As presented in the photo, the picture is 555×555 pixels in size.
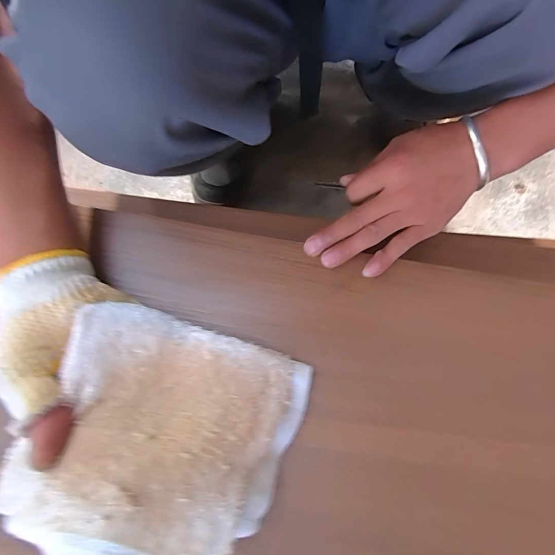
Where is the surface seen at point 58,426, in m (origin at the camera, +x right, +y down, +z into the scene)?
(-0.131, 0.090, 0.202)

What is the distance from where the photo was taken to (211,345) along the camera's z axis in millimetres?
249

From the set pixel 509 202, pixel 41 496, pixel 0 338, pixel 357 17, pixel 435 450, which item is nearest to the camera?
pixel 41 496

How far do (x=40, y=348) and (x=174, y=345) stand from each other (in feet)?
0.27

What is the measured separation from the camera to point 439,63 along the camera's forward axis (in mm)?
248

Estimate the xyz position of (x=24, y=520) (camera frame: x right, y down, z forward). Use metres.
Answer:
(-0.138, 0.134, 0.184)

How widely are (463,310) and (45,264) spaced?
349 millimetres

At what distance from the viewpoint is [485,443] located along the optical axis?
275 mm

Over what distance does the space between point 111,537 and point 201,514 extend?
4.7 cm

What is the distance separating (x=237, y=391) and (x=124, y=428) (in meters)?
0.07

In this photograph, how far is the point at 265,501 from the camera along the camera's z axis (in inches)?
8.80

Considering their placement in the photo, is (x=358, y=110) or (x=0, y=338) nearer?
(x=0, y=338)

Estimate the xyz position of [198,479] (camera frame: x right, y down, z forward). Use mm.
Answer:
(-47, 122, 199)

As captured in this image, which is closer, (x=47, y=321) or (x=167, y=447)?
(x=167, y=447)

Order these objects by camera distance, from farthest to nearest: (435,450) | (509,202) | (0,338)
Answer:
1. (509,202)
2. (435,450)
3. (0,338)

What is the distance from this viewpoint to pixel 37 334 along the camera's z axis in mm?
219

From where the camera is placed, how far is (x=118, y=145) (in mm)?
255

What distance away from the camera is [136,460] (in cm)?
19.5

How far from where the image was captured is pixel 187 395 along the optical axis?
0.22 m

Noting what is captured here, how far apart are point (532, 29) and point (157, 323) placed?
0.31 metres

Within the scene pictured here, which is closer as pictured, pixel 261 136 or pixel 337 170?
pixel 261 136

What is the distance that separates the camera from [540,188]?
1.854 ft

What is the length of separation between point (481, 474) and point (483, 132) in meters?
0.29
